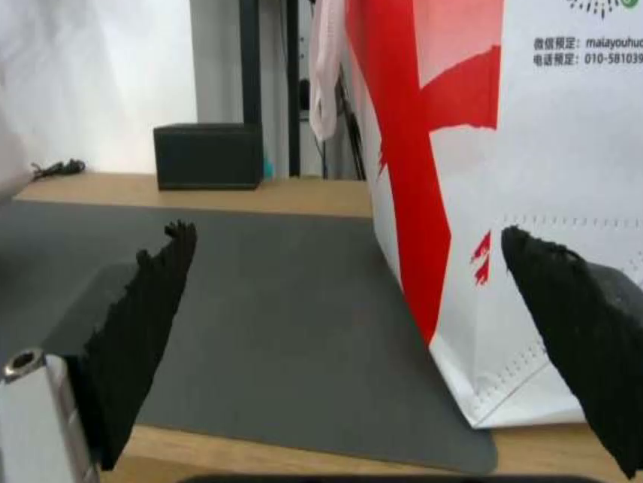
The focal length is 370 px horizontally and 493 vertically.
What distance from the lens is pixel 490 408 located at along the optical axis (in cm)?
21.3

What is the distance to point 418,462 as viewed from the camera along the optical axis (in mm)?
204

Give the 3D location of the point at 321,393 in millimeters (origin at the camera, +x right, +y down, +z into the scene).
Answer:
(0, 78, 253)

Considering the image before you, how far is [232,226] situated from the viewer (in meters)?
0.545

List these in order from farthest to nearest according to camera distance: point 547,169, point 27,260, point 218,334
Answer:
point 27,260, point 218,334, point 547,169

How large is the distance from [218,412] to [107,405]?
170 mm

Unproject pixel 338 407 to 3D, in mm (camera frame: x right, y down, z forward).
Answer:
(11, 81, 242)

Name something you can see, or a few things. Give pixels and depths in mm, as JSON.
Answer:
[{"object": "takeout bag", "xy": [526, 162], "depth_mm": 195}]

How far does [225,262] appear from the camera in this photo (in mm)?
437

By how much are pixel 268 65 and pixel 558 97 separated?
124.0cm

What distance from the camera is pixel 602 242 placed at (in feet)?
0.652

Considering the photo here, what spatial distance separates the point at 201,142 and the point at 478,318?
0.633m

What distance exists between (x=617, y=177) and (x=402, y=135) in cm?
11.4

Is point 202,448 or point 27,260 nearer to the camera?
point 202,448

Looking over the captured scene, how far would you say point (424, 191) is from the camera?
0.222 metres

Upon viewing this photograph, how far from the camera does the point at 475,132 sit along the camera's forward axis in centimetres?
19.7

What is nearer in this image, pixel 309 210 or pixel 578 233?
pixel 578 233

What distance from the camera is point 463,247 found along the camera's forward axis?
21.0 cm
